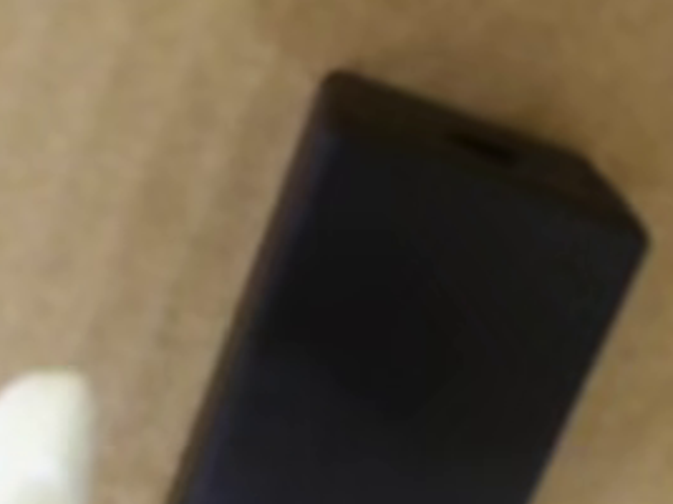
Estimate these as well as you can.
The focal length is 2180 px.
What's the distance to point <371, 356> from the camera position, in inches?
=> 4.8 in
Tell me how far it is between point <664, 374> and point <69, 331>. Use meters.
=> 0.039 m
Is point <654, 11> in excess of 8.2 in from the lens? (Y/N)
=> N
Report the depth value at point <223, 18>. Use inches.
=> 5.2 in
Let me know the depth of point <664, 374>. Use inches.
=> 5.6 in
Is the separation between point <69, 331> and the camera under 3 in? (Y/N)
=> N
